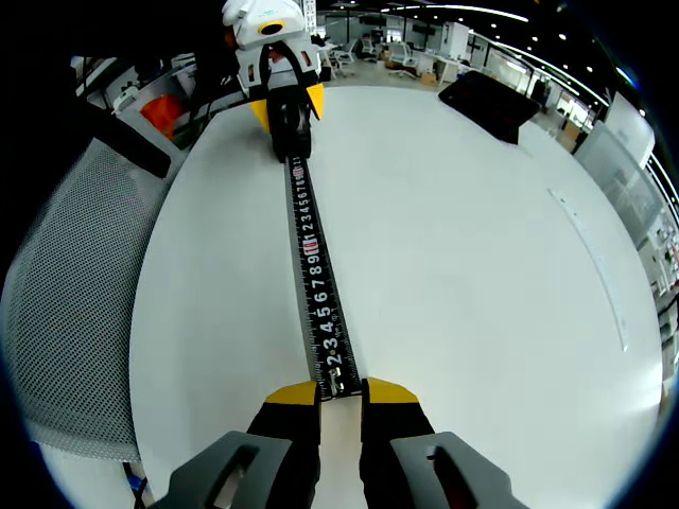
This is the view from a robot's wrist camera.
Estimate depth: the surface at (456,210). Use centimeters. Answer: 19.6 cm
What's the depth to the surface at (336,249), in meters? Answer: 0.173 m
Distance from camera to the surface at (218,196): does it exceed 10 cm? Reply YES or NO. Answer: YES
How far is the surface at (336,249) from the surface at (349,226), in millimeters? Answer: 25 mm
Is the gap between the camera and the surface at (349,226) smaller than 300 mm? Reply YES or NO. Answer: YES
